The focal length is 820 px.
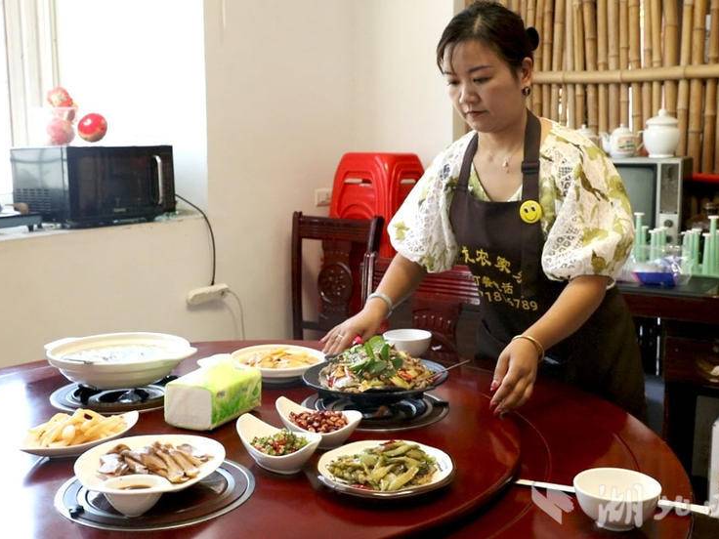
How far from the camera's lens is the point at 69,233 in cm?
284

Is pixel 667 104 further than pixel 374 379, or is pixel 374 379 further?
pixel 667 104

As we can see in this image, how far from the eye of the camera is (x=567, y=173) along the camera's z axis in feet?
5.65

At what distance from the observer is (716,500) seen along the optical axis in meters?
2.61

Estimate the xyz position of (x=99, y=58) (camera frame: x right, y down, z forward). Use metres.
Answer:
(-1.08, -0.88, 3.42)

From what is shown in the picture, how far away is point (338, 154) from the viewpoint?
4022 millimetres

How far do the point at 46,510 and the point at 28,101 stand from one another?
2521 mm

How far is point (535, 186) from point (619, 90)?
1896 mm

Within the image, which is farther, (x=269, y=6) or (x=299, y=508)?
(x=269, y=6)

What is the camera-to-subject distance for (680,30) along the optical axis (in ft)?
10.7

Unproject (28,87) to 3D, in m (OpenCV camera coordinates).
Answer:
(-1.32, -0.73, 3.29)

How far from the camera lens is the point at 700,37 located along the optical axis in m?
3.18

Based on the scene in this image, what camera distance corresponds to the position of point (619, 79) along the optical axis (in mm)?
3379

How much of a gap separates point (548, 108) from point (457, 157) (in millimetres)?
1830

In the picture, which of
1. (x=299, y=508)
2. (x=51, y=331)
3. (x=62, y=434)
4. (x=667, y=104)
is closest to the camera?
(x=299, y=508)

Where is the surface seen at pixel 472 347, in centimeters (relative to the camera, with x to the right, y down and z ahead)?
(35, 24, 254)

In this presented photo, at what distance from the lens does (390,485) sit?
45.6 inches

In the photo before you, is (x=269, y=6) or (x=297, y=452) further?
(x=269, y=6)

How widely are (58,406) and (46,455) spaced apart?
0.30m

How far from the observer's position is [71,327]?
286 centimetres

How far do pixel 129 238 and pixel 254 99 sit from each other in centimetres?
87

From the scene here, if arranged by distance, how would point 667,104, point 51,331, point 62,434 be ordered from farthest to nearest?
point 667,104 → point 51,331 → point 62,434

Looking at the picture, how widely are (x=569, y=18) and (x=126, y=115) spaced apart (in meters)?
1.93
